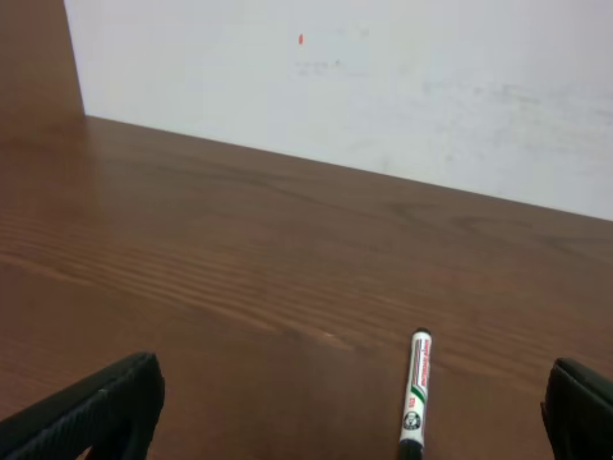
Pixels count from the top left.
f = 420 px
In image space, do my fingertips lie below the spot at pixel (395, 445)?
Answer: No.
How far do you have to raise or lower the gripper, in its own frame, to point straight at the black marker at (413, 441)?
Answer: Down by 152mm.
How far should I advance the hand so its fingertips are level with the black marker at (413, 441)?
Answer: 98mm.
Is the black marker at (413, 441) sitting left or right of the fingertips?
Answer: Right.
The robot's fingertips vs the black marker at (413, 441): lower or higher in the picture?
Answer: Higher.
